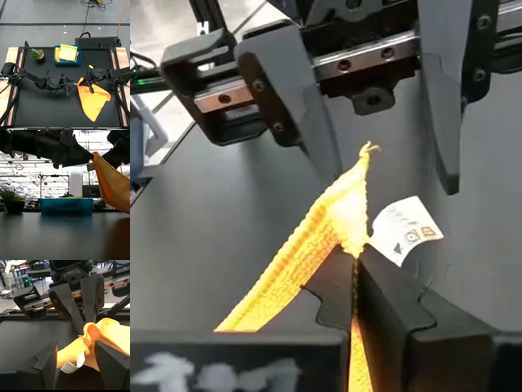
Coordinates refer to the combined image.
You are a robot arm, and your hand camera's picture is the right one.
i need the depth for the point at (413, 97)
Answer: Roughly 0.462 m.
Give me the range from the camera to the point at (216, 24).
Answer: Close to 0.546 m.
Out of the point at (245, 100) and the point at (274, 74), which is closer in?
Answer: Should be the point at (274, 74).
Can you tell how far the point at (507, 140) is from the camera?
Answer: Depth: 0.367 m.
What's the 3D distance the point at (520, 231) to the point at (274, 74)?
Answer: 0.238 m or so.
